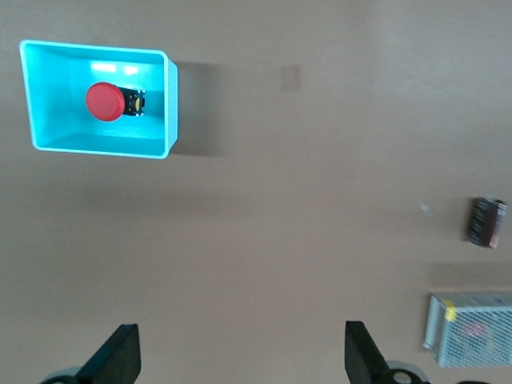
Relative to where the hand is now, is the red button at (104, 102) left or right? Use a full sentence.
Relative to the gripper, the red button at (104, 102) is on the left.
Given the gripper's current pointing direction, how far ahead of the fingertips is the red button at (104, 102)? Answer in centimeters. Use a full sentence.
The axial distance from the jaws to the red button at (104, 102) is 20cm.
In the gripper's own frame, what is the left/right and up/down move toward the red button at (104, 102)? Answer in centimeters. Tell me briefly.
Move 15cm to the left and 14cm up.
